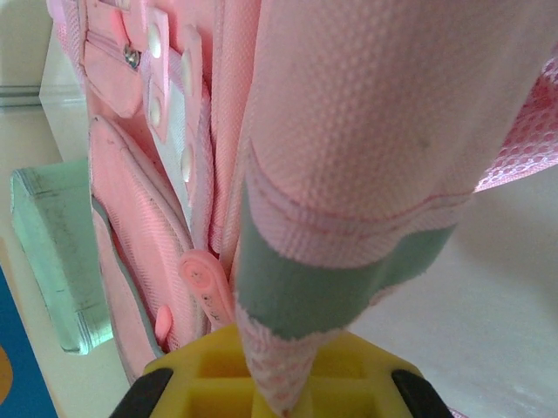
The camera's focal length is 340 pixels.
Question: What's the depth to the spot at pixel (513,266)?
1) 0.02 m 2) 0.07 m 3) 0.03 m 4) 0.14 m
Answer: 4

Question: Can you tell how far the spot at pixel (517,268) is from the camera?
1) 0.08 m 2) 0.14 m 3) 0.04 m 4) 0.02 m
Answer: 2

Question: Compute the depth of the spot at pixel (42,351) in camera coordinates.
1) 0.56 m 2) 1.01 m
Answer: 1

